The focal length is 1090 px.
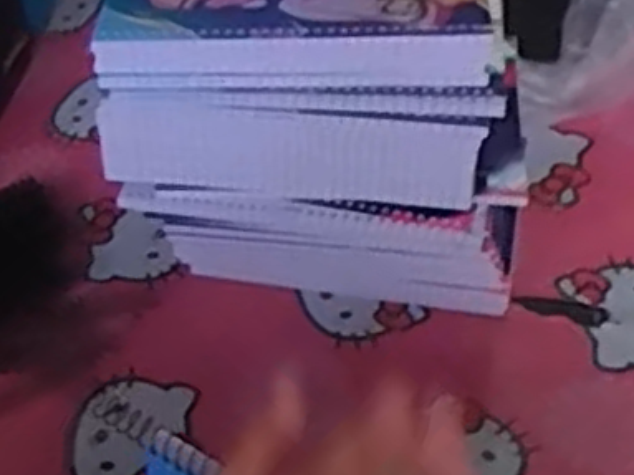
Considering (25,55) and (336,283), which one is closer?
(336,283)

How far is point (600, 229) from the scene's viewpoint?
726 millimetres

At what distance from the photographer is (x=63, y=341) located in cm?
67.4

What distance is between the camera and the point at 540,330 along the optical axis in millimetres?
672

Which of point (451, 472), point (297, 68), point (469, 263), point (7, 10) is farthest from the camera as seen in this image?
point (7, 10)

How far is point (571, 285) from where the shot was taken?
2.278ft

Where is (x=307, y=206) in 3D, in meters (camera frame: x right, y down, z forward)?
(-0.006, -0.017, 0.599)

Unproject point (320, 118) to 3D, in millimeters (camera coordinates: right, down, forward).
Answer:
(1, -61, 555)

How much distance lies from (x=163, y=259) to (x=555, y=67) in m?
0.29

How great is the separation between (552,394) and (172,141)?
0.855ft

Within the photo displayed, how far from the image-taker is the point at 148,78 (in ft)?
1.83

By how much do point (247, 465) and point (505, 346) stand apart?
0.30 metres

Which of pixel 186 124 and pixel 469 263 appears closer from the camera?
pixel 186 124

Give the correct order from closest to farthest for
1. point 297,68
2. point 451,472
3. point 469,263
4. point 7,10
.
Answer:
point 451,472, point 297,68, point 469,263, point 7,10

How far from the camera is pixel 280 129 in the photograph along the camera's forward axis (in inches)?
22.22

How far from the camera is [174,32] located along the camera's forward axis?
1.791 ft

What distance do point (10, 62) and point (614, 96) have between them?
451 millimetres

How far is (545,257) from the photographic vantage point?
707 millimetres

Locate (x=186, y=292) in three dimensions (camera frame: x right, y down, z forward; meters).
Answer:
(-0.085, 0.035, 0.704)

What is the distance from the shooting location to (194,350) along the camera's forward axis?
670 mm

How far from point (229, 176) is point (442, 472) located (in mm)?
268

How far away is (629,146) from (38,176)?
42.2 centimetres
